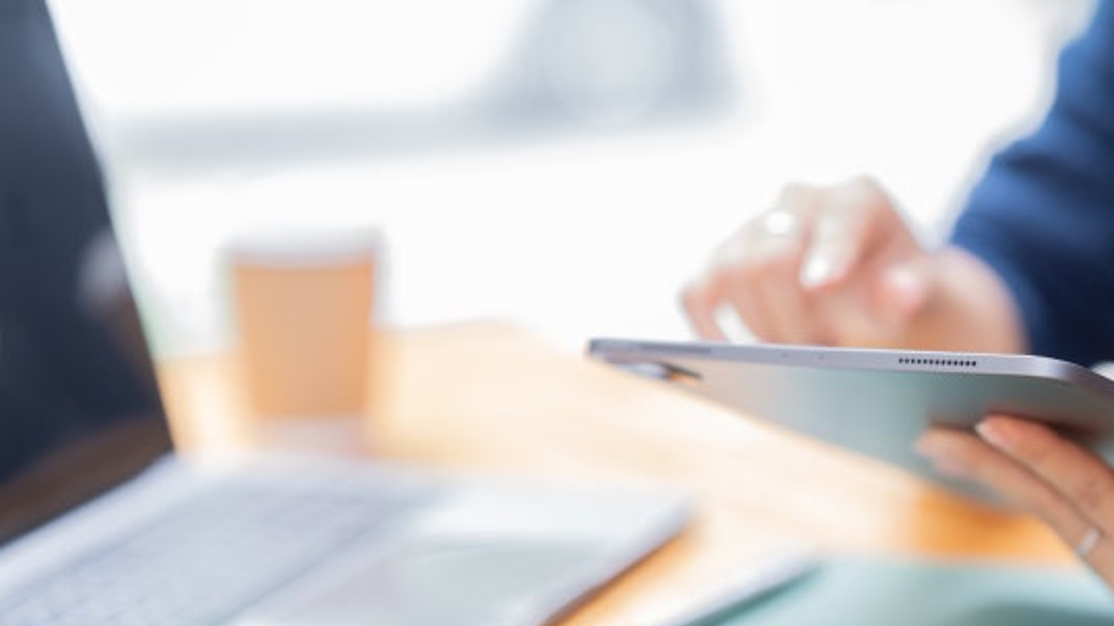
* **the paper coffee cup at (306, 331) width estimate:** 0.070 m
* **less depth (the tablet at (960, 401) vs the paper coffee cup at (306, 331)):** the tablet
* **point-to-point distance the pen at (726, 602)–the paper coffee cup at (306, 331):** 0.380 m
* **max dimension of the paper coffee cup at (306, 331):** 0.110 m
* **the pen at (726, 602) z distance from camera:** 1.021 m
